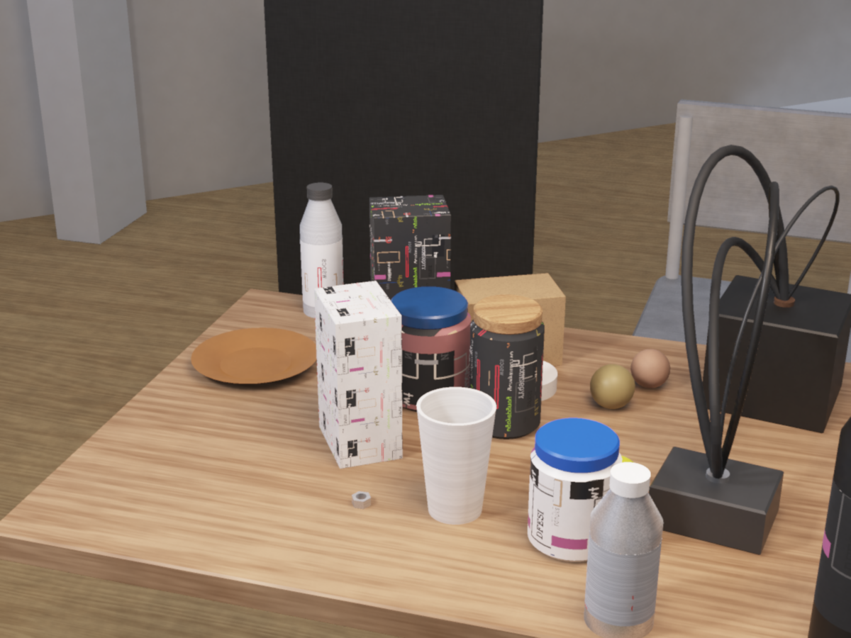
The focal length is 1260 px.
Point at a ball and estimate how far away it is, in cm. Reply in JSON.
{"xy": [650, 368], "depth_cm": 135.6}
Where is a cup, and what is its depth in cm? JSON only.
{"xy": [455, 451], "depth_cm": 109.9}
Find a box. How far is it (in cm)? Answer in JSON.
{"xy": [359, 373], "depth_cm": 119.0}
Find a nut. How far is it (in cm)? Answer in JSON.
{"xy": [361, 500], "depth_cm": 116.1}
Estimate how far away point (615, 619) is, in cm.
98.4
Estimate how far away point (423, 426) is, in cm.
110.6
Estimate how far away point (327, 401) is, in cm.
124.1
